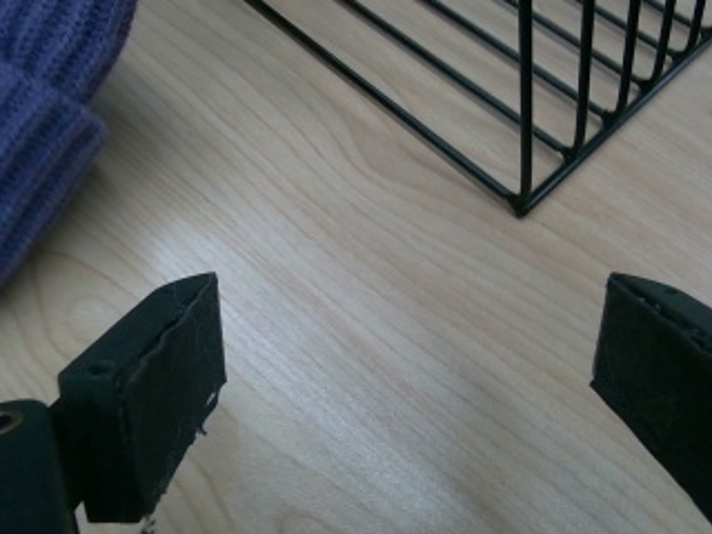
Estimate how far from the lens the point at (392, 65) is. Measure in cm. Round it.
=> About 19 cm.
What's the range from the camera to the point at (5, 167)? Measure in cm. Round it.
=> About 11 cm.
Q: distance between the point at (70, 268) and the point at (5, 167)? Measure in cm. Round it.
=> About 3 cm.
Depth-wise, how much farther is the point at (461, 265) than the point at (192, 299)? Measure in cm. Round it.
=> About 7 cm.
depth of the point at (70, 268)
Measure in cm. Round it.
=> About 14 cm.
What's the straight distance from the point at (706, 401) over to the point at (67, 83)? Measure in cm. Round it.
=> About 15 cm.
